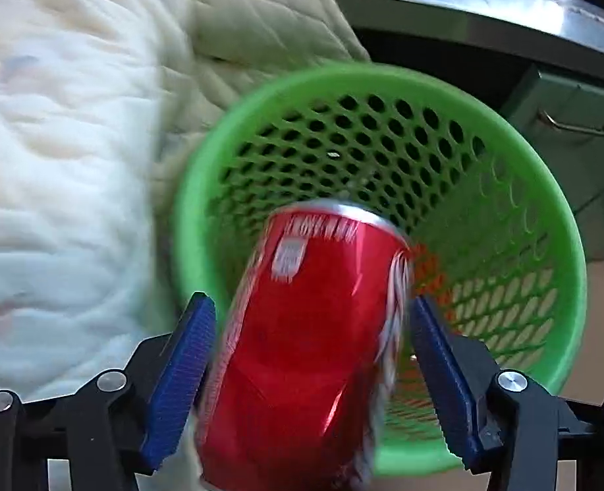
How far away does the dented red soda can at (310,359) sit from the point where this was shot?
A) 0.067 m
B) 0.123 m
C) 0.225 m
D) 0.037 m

B

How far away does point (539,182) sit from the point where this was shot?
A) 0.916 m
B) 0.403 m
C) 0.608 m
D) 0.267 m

D

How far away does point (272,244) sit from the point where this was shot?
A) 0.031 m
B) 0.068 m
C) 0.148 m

C

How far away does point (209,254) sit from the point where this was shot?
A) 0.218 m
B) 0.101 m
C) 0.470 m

A

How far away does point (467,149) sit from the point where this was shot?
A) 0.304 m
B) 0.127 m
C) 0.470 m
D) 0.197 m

A

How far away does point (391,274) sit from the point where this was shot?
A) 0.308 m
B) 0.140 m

B

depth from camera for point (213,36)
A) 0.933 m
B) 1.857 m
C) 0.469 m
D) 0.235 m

D

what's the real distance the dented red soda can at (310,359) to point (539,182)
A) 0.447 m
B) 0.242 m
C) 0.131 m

B

